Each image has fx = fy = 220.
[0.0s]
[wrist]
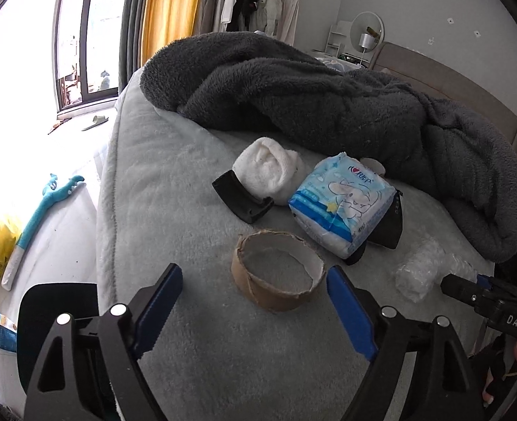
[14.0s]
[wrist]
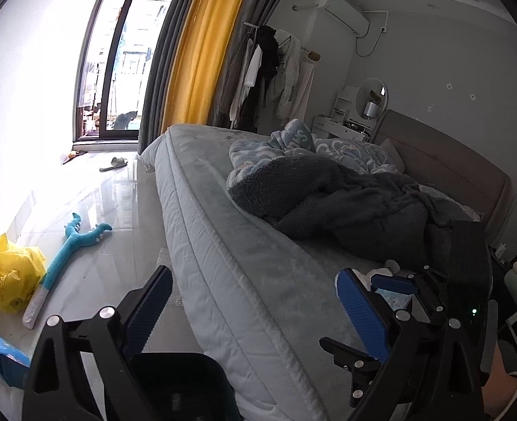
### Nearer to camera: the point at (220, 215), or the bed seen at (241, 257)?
the bed seen at (241, 257)

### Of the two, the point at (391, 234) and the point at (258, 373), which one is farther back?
the point at (391, 234)

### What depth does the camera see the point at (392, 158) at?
157.0 cm

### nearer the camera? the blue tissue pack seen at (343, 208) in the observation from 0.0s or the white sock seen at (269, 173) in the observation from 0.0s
the blue tissue pack

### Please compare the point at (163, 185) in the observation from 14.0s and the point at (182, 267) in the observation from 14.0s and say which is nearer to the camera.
the point at (182, 267) in the observation from 14.0s

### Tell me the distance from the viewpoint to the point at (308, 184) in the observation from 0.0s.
15.0 cm

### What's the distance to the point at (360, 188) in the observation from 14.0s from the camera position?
49.1 cm

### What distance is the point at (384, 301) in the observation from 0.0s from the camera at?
12.6 cm

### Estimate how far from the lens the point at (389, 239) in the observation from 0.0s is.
16.0 cm

